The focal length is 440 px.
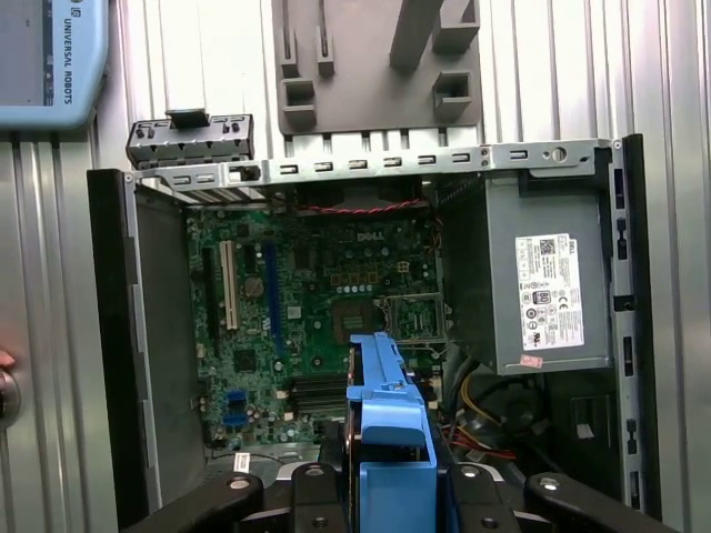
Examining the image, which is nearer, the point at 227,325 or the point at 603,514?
the point at 603,514

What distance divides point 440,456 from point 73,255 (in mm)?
458

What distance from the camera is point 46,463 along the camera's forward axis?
45.4 centimetres

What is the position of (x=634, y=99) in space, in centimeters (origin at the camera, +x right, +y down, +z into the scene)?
(29.5, -18.3, 45.9)

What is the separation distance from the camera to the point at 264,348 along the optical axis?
17.15 inches

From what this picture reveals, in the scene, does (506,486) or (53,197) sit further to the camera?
(53,197)

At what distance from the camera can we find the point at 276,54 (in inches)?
17.20

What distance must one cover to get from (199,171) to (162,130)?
0.074 metres

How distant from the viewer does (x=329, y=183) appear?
287 millimetres

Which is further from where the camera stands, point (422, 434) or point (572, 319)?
point (572, 319)

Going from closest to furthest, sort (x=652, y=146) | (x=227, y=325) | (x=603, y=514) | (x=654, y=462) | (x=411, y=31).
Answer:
(x=603, y=514) < (x=654, y=462) < (x=411, y=31) < (x=227, y=325) < (x=652, y=146)

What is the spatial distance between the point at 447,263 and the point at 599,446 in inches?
7.62

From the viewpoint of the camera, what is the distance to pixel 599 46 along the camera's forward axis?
18.02 inches

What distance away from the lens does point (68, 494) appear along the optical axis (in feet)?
1.493

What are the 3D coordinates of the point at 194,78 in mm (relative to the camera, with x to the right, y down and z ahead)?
(-165, -200, 449)

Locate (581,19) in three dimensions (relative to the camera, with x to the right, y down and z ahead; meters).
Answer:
(0.238, -0.266, 0.457)

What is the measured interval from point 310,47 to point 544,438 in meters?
0.460

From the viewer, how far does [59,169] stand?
0.447 m

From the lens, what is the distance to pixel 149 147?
1.034ft

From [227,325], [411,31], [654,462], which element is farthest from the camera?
[227,325]

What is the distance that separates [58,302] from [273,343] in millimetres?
230

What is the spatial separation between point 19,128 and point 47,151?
32 mm

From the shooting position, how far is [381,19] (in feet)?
1.449
